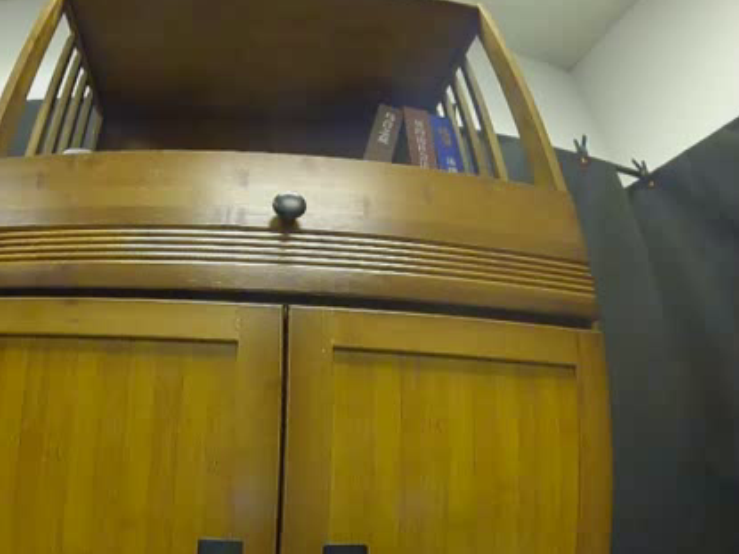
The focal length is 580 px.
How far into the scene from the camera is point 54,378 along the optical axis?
36.7cm

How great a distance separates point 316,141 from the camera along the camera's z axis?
0.98 m

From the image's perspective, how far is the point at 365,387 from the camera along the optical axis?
1.383 feet

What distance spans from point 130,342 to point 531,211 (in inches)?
15.32

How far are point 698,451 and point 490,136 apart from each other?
882 millimetres

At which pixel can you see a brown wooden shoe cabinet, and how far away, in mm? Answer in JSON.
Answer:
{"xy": [267, 476], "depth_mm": 377}

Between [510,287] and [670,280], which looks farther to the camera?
[670,280]

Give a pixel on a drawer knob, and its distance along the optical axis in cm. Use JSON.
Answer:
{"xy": [291, 207], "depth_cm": 45.6}

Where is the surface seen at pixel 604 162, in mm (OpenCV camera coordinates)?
(604, -353, 1347)

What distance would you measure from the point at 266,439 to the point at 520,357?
0.22 metres

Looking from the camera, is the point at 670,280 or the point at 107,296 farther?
the point at 670,280

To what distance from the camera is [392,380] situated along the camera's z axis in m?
0.43

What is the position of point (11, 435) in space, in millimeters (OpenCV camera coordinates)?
(-259, 123, 339)

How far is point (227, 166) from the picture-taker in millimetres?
488

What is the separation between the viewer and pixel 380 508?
1.263ft

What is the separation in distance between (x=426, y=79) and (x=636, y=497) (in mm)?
938

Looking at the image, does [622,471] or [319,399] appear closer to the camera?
[319,399]

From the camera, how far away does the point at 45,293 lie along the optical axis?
15.65 inches

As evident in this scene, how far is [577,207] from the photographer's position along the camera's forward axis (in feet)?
4.06
